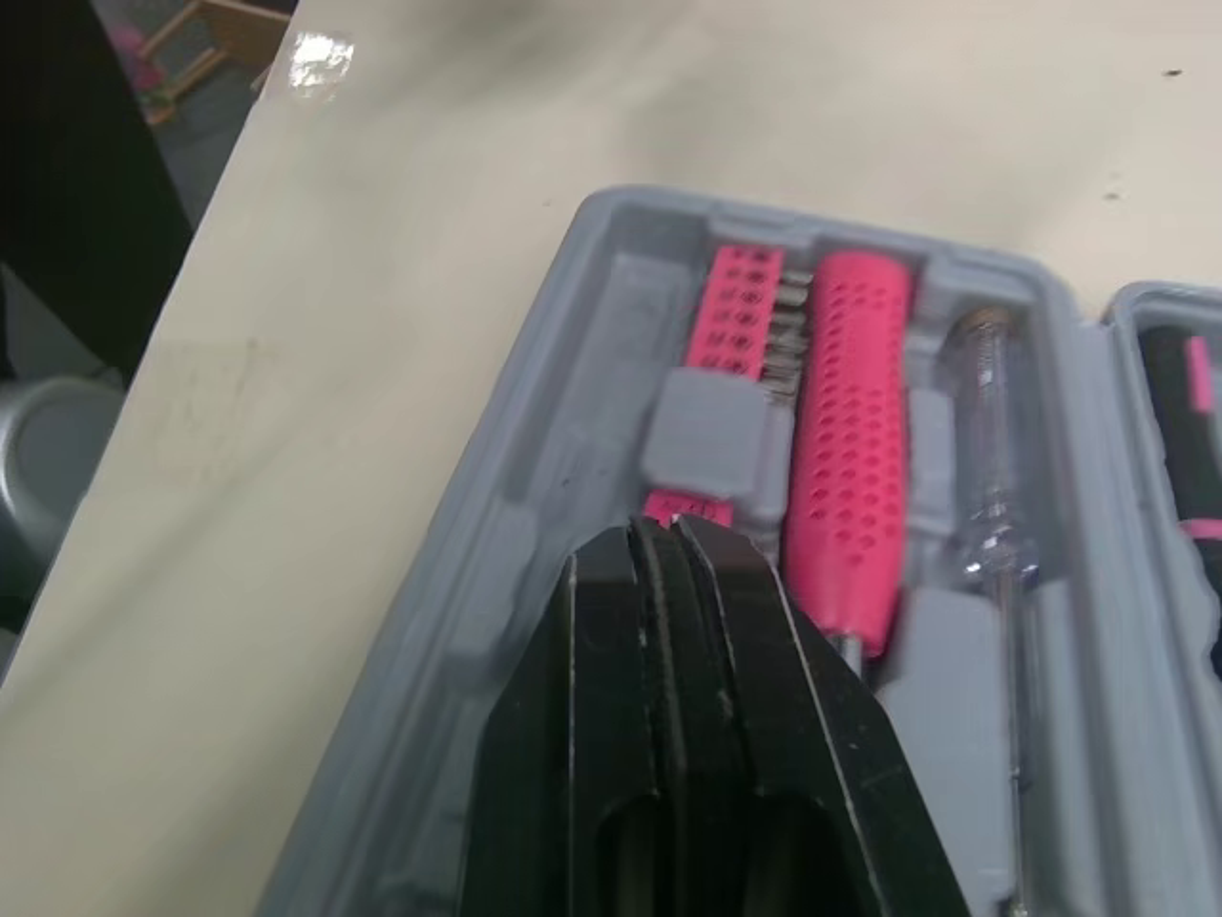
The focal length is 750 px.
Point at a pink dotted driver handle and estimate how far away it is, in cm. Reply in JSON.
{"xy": [850, 449], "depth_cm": 14.0}
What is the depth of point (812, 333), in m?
0.165
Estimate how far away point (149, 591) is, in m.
0.137
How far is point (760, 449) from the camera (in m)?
0.143
